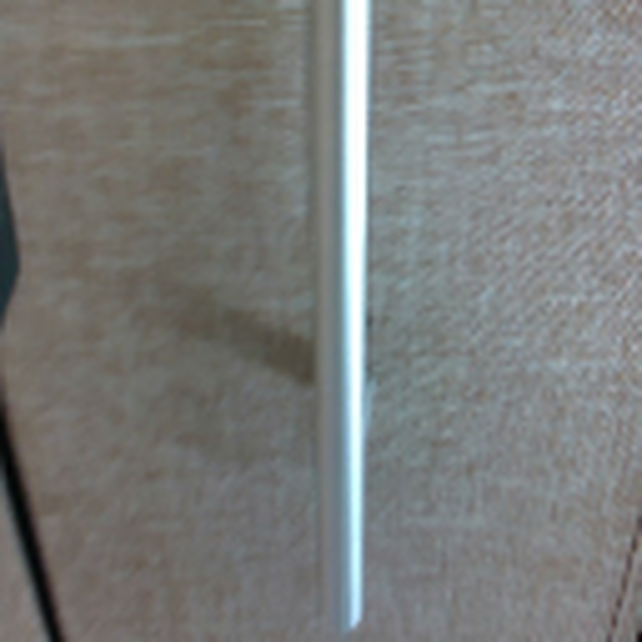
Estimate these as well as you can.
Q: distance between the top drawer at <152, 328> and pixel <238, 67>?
6 cm
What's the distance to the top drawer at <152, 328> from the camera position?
17 cm
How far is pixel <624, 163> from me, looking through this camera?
16 cm
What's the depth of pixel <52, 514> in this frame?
20 cm
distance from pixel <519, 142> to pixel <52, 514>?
16 cm
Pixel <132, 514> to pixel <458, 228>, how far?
12 cm
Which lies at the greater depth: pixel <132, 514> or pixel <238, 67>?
pixel <132, 514>
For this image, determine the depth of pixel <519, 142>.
15 cm
